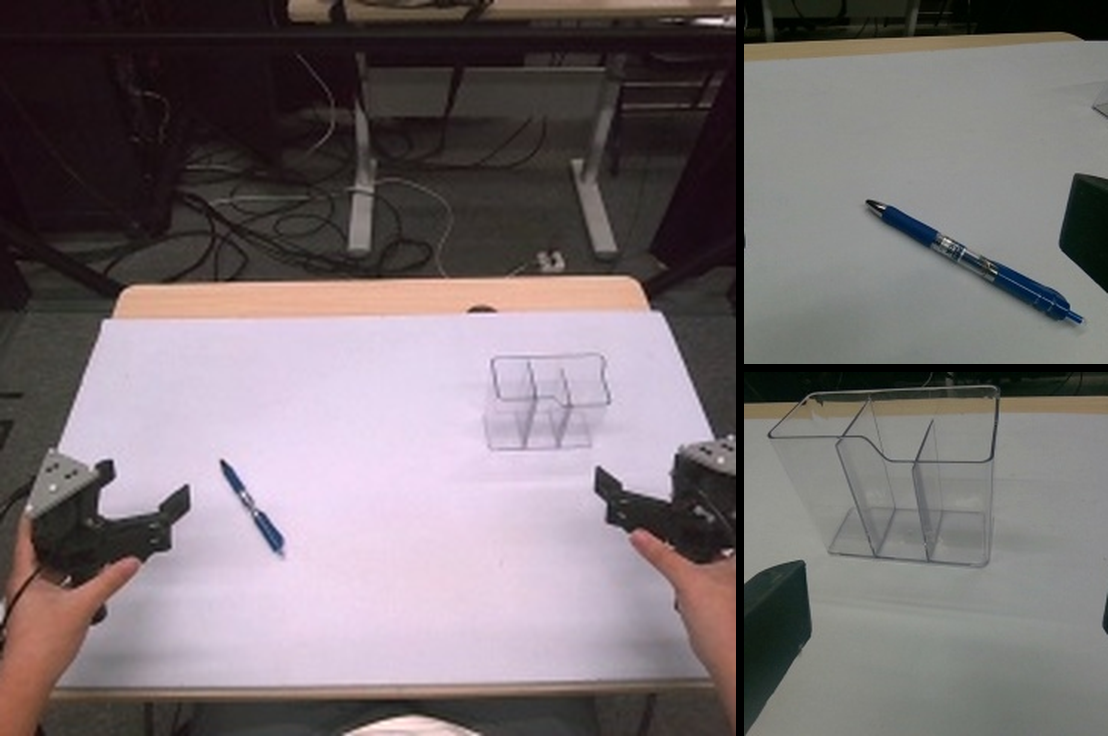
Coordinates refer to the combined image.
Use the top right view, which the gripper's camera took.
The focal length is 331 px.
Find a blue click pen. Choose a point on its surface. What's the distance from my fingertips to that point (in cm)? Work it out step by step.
Where the fingertips would meet: at (908, 204), depth ~ 11.4 cm
Blue click pen: at (969, 256), depth ~ 20.8 cm
Ahead = object depth - fingertip depth = 20.8 - 11.4 = 9.4 cm
Right of the fingertips ~ 4.6 cm
Down from the fingertips ~ 4.0 cm
Distance = sqrt(ahead**2 + right**2 + down**2) = sqrt(9.4**2 + 4.6**2 + 4.0**2) = 11.2 cm
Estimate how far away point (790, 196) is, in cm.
23.7
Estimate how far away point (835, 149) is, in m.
0.28
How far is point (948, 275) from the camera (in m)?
0.21
